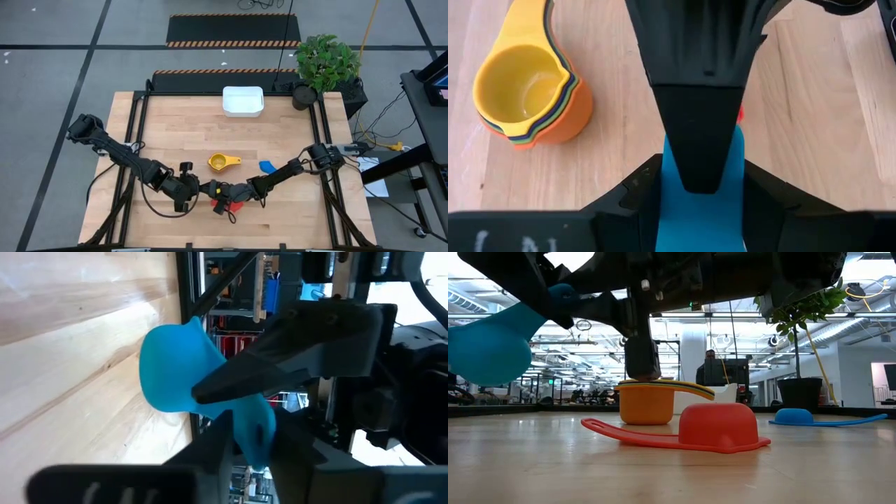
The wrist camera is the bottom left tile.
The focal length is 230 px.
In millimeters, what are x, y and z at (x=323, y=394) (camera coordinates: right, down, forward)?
(57, 8, 130)

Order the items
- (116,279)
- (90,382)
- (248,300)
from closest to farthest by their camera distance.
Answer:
(90,382)
(116,279)
(248,300)

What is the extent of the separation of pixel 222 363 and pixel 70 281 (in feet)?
0.429

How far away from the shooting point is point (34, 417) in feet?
0.447

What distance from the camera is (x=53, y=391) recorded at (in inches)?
5.84

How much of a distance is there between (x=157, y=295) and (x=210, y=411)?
0.757 ft

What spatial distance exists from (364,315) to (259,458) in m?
0.072

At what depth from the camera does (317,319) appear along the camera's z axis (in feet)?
0.351

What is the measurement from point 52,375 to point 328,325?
0.548ft

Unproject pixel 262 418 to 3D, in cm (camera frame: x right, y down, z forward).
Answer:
(1.6, 1.6, 9.5)

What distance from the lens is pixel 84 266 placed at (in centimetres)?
16.8

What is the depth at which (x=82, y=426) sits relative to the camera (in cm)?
17.6

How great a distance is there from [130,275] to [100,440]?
0.536 feet

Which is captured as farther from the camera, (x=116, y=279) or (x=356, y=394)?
(x=116, y=279)

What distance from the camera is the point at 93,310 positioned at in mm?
181

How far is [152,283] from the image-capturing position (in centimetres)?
27.6

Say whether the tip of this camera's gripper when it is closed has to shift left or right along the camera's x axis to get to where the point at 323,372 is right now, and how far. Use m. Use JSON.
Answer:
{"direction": "right", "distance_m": 0.034}

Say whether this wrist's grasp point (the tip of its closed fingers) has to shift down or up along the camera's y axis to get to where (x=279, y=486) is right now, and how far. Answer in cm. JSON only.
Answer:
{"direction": "down", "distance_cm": 2.1}

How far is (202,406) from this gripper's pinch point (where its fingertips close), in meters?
0.024

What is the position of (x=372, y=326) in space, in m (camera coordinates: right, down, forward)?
(0.059, -0.021, 0.090)

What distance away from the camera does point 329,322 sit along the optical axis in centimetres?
10.1

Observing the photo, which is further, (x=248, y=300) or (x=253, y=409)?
(x=248, y=300)

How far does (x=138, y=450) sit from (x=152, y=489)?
25.7 cm

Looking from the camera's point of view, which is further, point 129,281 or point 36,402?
point 129,281

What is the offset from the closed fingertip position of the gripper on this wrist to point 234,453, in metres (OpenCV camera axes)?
(-0.006, 0.016, -0.004)

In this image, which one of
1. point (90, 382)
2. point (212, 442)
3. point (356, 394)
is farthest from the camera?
point (90, 382)

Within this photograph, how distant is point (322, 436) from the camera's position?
0.138 m
